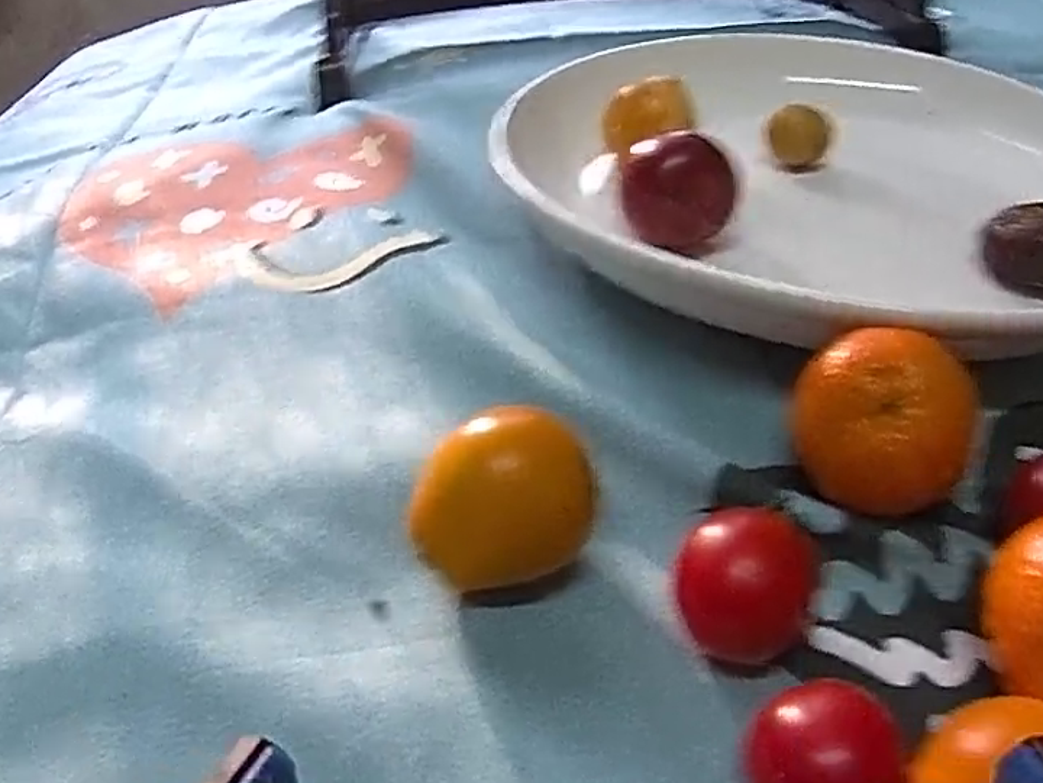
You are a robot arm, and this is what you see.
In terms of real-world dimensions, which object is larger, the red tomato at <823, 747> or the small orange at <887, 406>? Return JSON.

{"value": "small orange"}

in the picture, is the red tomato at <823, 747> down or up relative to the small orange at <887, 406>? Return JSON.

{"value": "down"}

